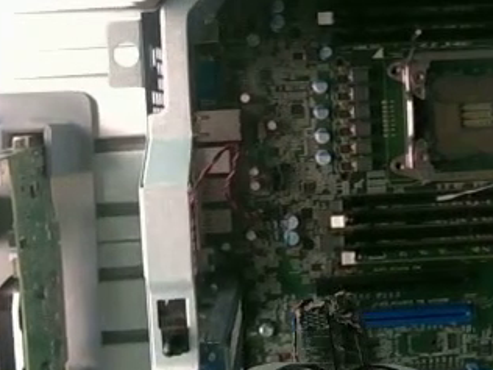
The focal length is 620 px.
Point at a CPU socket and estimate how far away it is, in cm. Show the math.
Pixel: (473, 102)
Opposite edges: (466, 52), (471, 178)
Size in the image = sqrt((471 - 466)**2 + (178 - 52)**2) = 126 px
Actual size ~ 7.4 cm
Distance from the camera = focal length * actual size / size in the image = 620 * 7.4 / 126 = 36.4 cm
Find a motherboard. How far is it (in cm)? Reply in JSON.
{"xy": [451, 153], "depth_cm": 36.0}
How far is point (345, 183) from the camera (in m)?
0.36
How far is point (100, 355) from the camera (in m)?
0.38
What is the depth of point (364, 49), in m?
0.36
